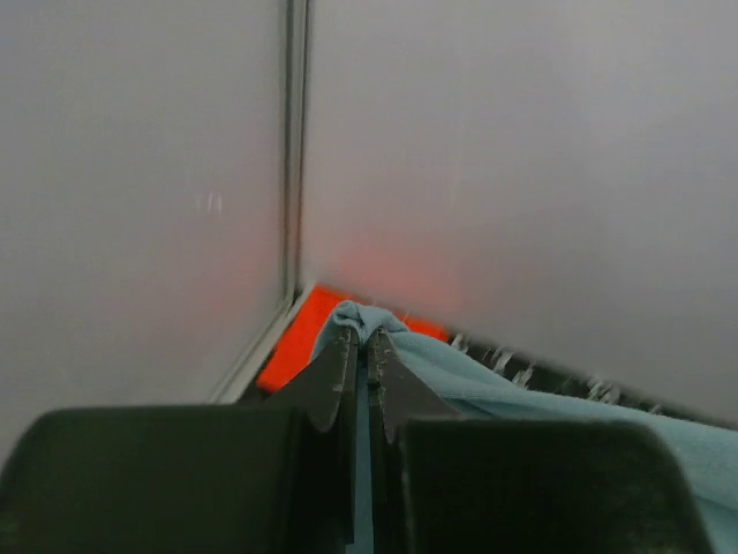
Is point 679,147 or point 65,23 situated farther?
point 679,147

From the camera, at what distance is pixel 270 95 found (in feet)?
1.803

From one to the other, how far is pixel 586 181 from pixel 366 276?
37.2cm

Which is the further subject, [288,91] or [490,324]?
[490,324]

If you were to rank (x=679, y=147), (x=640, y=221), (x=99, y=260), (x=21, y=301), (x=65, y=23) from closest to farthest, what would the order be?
1. (x=65, y=23)
2. (x=21, y=301)
3. (x=99, y=260)
4. (x=679, y=147)
5. (x=640, y=221)

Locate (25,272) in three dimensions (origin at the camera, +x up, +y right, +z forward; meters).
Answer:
(0.006, -0.240, 0.310)

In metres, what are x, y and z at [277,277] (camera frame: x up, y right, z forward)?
(0.006, -0.154, 0.744)

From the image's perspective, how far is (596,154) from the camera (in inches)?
20.47

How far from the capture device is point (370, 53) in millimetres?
538

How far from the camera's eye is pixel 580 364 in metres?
0.733

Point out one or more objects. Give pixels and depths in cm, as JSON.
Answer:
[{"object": "orange-red shirt", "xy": [294, 346], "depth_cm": 65.7}]

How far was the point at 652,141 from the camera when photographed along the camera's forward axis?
0.491m

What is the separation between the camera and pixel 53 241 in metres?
0.323

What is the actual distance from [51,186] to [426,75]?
406 millimetres

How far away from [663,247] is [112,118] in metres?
0.614

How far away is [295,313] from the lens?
28.39 inches

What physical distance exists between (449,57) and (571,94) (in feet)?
0.465

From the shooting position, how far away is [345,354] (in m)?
0.113
